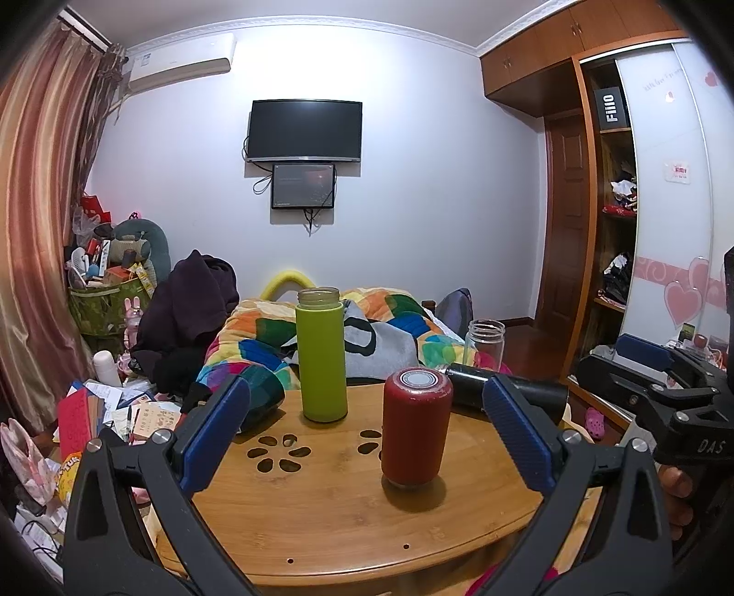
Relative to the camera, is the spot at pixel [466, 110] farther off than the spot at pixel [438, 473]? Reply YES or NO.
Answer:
YES.
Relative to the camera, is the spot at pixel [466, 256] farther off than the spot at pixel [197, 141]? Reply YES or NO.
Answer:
YES.
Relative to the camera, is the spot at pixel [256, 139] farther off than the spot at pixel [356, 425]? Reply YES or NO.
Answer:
YES.
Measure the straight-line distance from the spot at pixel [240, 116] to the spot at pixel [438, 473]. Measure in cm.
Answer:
207
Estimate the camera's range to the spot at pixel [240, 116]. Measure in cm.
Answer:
147
